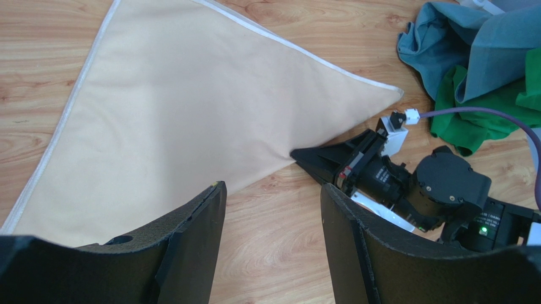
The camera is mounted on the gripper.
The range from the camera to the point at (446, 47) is 56.6 cm.
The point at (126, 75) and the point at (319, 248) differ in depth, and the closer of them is the point at (126, 75).
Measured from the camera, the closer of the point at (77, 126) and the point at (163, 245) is the point at (163, 245).
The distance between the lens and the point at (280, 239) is 39.9 cm.
